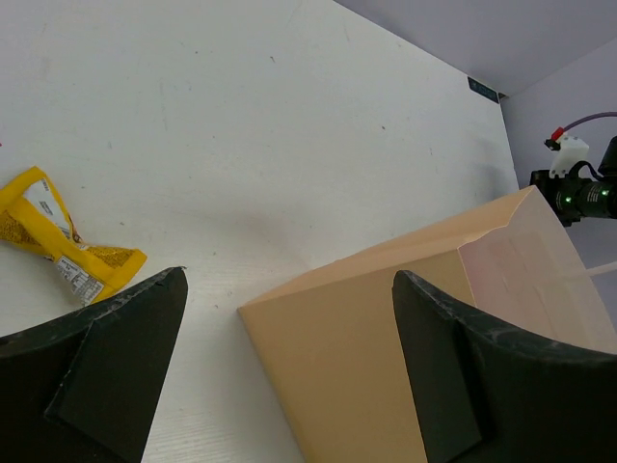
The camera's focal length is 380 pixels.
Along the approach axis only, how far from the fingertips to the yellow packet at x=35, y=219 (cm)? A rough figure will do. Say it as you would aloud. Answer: eleven centimetres
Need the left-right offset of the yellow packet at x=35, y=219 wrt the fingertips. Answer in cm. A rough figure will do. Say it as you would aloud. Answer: twenty centimetres to the left
